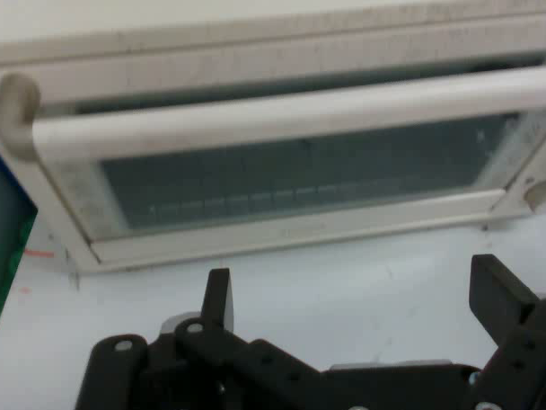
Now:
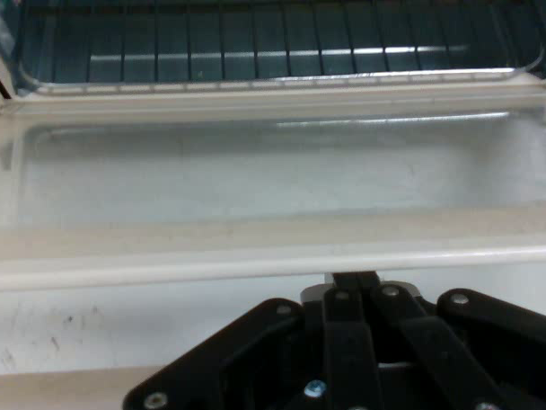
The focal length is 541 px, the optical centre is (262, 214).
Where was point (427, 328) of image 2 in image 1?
on the gripper
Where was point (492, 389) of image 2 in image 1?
on the gripper
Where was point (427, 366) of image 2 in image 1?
on the gripper
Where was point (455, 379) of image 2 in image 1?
on the gripper
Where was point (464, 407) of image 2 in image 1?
on the gripper
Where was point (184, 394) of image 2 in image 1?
on the gripper
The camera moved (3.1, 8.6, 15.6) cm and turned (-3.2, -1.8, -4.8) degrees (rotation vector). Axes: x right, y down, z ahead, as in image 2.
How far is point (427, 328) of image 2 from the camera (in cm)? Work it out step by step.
Match in image 1: it moves with the camera, so can't triangulate
Depth by eye ≈ 11.9 cm
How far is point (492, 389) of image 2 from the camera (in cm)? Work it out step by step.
Match in image 1: it moves with the camera, so can't triangulate
Depth by eye ≈ 9.7 cm
